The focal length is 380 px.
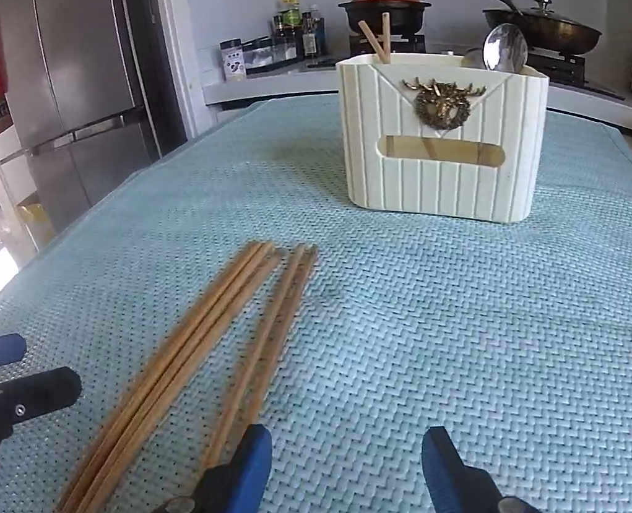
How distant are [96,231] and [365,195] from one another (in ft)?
1.020

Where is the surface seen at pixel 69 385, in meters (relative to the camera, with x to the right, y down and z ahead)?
(-0.116, 0.053, 0.143)

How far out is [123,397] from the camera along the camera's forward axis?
0.616ft

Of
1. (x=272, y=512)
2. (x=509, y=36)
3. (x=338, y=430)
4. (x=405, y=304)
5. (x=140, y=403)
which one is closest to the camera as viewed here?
(x=272, y=512)

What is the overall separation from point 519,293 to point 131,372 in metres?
0.247

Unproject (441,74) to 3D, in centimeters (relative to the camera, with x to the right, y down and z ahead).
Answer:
(8.3, -13.2, 23.6)

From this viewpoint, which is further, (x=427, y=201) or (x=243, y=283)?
(x=427, y=201)

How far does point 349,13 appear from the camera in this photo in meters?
0.906

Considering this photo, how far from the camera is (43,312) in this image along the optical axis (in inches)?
11.00

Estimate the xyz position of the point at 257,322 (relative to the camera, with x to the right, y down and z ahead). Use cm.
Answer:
(-3.5, 3.9, 22.4)

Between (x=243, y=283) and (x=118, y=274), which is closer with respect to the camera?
(x=243, y=283)

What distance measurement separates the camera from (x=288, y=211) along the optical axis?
0.341 meters

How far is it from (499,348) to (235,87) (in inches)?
34.54

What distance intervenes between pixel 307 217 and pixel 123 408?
0.212 metres

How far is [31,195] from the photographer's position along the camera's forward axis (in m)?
1.508

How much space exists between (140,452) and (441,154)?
27.7 cm

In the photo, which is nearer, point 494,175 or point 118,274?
point 494,175

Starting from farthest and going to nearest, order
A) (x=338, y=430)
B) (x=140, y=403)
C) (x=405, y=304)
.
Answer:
(x=405, y=304) → (x=140, y=403) → (x=338, y=430)

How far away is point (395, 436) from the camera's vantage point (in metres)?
0.150

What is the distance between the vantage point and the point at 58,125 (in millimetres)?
1068

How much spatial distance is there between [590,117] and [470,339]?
0.694 metres

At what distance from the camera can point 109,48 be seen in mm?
828

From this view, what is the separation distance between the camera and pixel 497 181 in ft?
0.879
